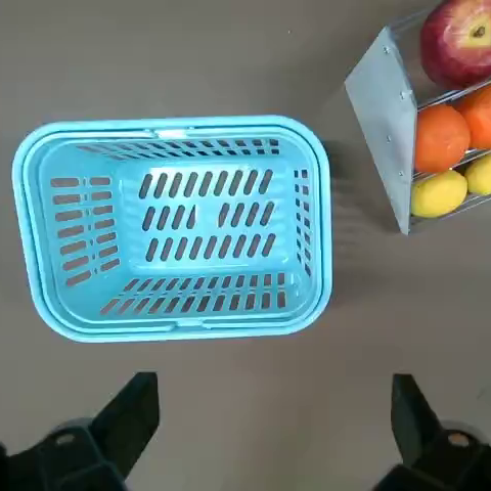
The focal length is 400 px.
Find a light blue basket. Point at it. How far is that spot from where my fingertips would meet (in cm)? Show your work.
Where the fingertips would meet: pixel (277, 379), depth: about 15.6 cm
Light blue basket: pixel (326, 224), depth: about 42.0 cm
Forward = object depth - fingertip depth = 42.0 - 15.6 = 26.4 cm
Right of the fingertips: about 3.8 cm
Down from the fingertips: about -7.9 cm
Straight-line distance = sqrt(forward^2 + right^2 + down^2) = sqrt(26.4^2 + 3.8^2 + (-7.9)^2) = 27.8 cm
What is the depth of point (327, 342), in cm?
63.6
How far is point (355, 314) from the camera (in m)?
0.630
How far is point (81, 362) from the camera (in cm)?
62.4
